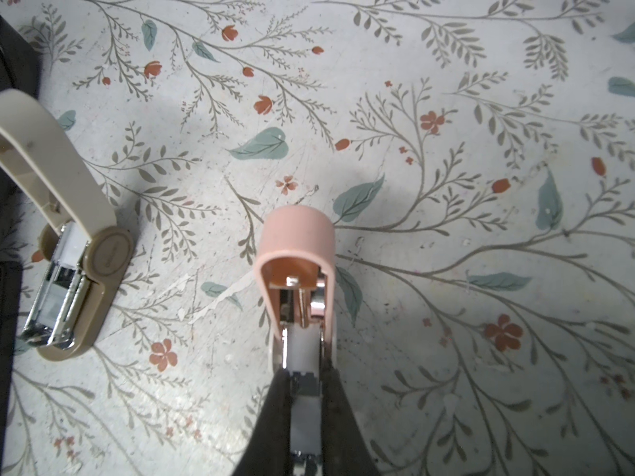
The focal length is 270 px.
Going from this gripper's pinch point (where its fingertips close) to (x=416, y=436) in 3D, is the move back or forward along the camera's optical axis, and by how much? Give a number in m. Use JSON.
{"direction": "forward", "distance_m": 0.026}

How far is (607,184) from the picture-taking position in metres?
0.141

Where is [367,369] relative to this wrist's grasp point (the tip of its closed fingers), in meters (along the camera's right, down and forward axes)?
(0.028, 0.009, 0.032)

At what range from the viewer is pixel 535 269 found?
0.134 m

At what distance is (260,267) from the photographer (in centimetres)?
6.8

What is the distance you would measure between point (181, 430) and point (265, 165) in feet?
0.424

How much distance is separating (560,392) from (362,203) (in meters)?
0.117

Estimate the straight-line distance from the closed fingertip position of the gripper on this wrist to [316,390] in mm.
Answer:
5

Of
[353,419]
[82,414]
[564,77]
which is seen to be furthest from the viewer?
[564,77]

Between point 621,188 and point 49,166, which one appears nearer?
point 49,166

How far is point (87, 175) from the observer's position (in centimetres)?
10.5

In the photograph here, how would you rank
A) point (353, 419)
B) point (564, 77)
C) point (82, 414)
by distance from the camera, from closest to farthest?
1. point (353, 419)
2. point (82, 414)
3. point (564, 77)

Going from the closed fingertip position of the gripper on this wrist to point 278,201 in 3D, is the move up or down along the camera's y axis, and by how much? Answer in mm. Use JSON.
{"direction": "up", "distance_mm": 67}

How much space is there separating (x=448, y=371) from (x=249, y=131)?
0.155 metres

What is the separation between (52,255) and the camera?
4.68 inches

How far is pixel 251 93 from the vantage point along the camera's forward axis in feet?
0.516

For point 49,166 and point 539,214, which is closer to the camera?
point 49,166

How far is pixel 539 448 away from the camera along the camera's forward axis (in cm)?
12.0

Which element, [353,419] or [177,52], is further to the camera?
[177,52]

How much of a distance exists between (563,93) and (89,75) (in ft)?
0.931

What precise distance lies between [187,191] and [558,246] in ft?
0.632

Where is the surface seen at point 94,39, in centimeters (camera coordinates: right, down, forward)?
(-14.9, -12.4, 16.9)

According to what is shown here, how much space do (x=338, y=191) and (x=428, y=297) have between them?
67mm

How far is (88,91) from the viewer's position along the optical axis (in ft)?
0.529

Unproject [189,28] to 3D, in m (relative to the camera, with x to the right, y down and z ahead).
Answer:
(-0.084, -0.128, 0.168)

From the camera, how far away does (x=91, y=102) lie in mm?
160

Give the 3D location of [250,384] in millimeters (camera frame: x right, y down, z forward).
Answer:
(-32, 65, 127)
